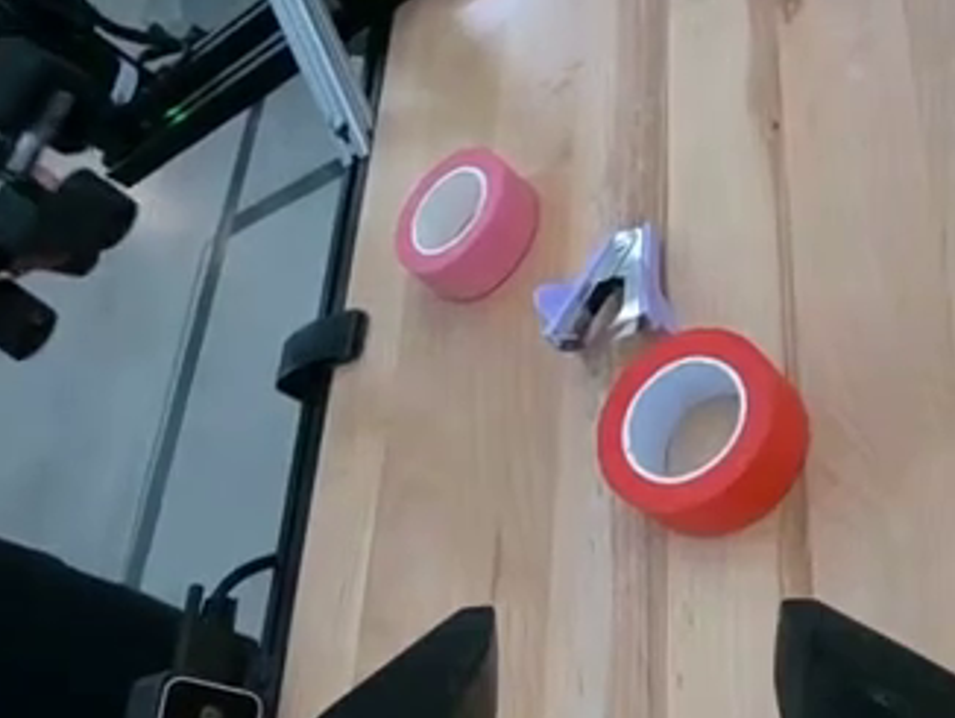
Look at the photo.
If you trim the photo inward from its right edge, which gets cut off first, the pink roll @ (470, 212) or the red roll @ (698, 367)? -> The red roll
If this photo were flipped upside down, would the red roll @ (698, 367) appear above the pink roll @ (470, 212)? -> Yes
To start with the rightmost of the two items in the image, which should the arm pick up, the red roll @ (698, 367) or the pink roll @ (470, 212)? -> The red roll
